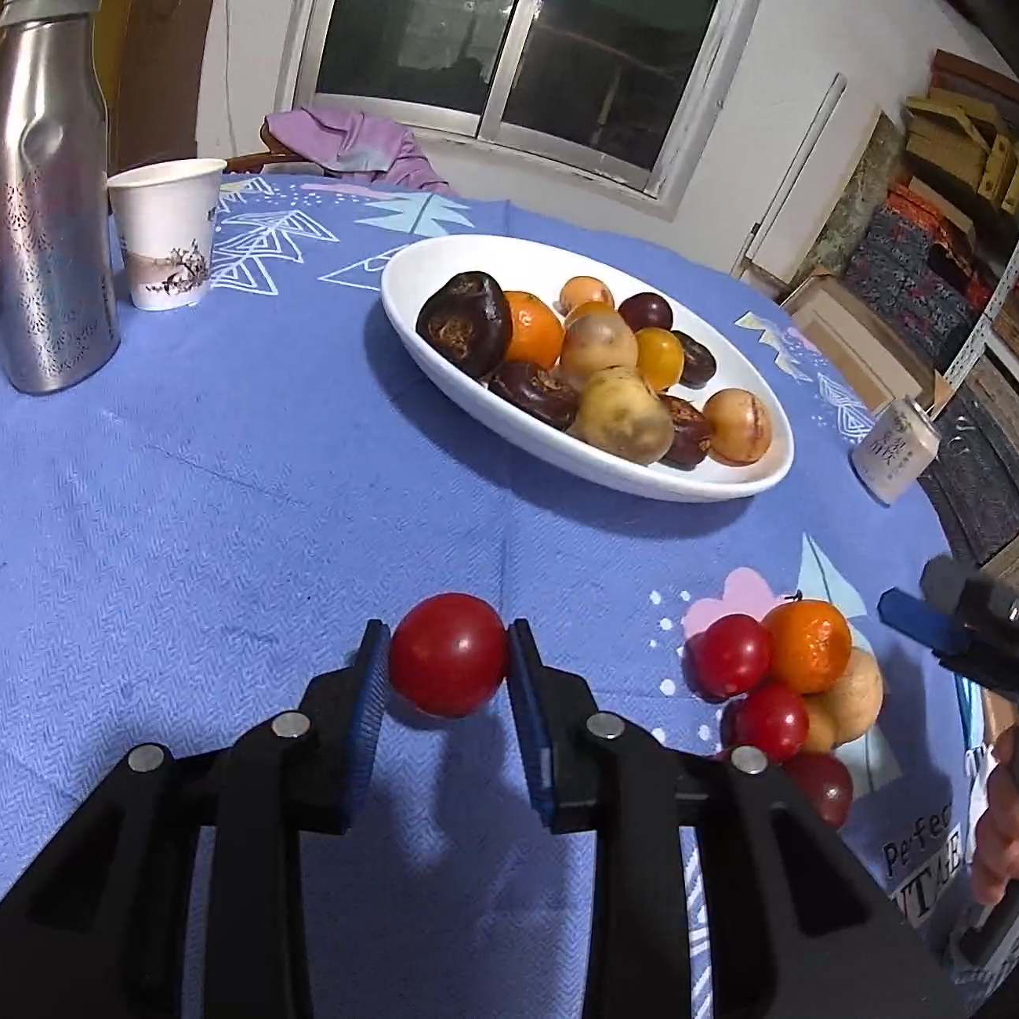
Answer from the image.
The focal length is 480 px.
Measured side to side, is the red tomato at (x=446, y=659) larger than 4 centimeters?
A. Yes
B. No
B. No
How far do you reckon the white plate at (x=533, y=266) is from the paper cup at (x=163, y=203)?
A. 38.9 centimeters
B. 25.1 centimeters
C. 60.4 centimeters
B. 25.1 centimeters
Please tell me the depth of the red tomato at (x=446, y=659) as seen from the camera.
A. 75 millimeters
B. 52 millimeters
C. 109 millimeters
C. 109 millimeters
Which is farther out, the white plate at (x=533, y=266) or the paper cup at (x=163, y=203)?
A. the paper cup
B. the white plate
B. the white plate
